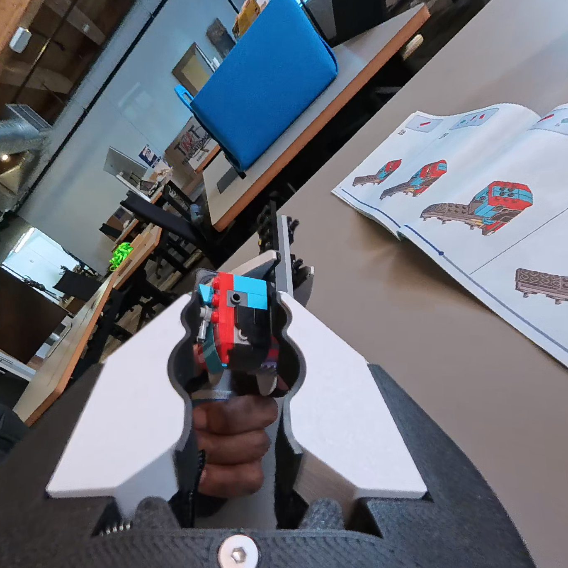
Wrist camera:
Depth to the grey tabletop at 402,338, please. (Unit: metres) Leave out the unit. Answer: 0.247
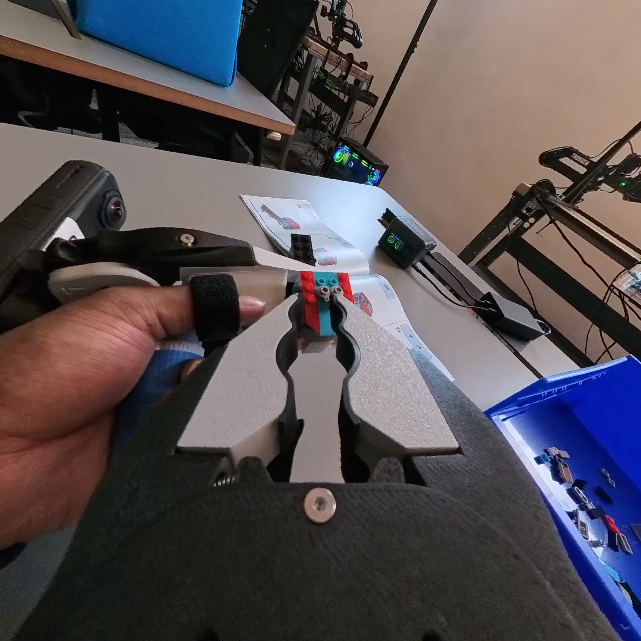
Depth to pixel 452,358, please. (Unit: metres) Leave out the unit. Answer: 0.369
